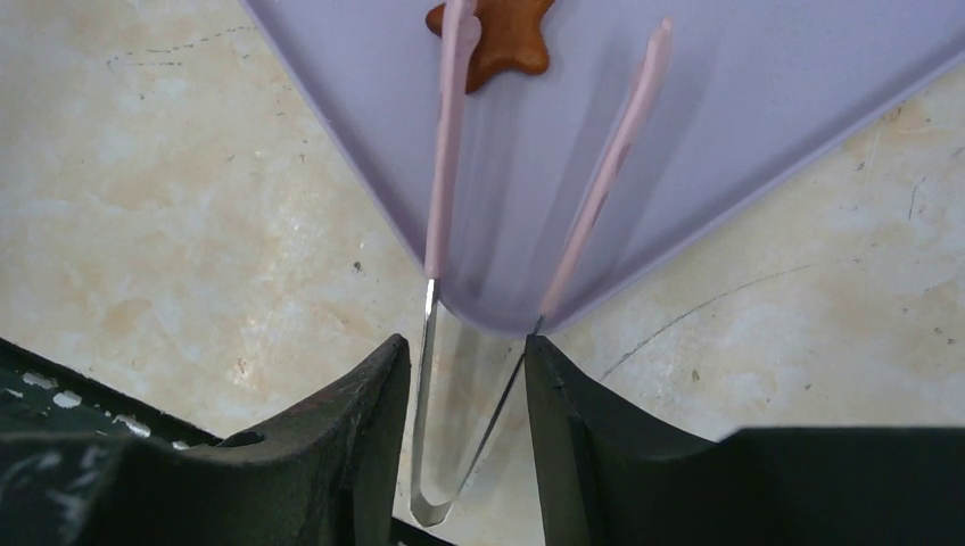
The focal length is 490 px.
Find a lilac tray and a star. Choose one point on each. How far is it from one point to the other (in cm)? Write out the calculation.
Lilac tray: at (792, 68), depth ~ 17.6 cm
Star: at (511, 50), depth ~ 18.1 cm
Gap across the image ~ 10.2 cm
Depth gap = 18.1 - 17.6 = 0.5 cm
Total distance = sqrt(gap across the image**2 + depth gap**2) = sqrt(10.2**2 + 0.5**2) = 10.2 cm
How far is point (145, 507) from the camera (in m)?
0.035
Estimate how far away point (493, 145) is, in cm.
18.7
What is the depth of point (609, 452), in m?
0.063
